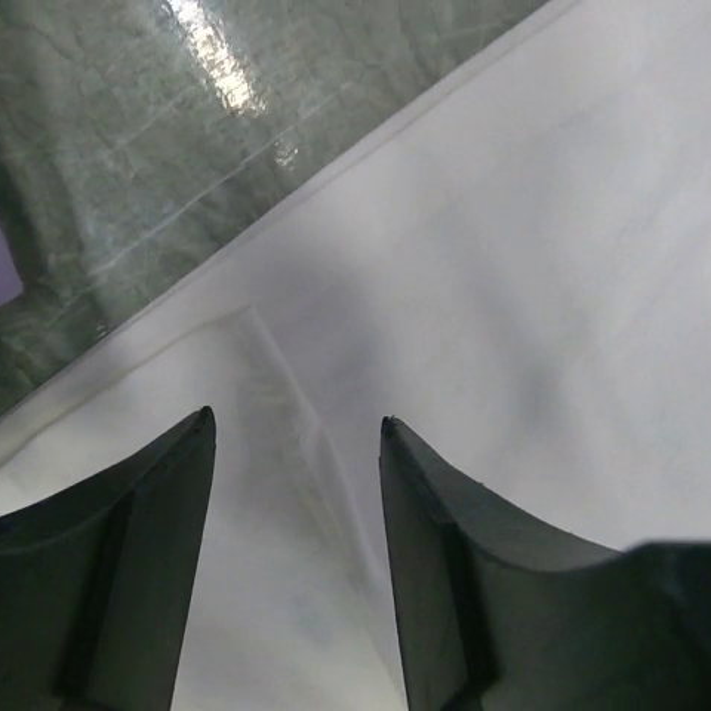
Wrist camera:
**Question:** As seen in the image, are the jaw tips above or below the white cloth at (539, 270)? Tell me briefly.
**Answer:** The jaw tips appear below the white cloth at (539, 270) in the image.

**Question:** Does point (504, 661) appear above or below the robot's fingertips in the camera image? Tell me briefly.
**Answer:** In the camera image, point (504, 661) is below the robot's fingertips.

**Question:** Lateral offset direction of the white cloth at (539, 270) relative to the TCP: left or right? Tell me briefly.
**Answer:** Looks like right.

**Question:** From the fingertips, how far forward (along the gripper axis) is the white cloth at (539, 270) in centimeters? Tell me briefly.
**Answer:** About 6 centimeters.

